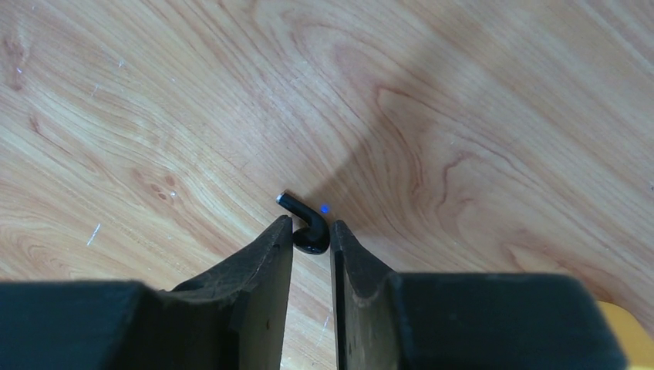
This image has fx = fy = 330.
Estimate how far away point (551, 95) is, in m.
0.11
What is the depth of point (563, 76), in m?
0.11
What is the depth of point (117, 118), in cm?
15.5
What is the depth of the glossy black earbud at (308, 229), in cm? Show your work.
Actual span: about 2.8 cm
Edge pixels: (296, 199), (319, 254)
Span in pixels = sqrt((319 - 296)^2 + (254 - 199)^2) = 60 px
Distance from the camera = focal length * actual span / span in pixels = 330 * 2.8 / 60 = 15.4 cm
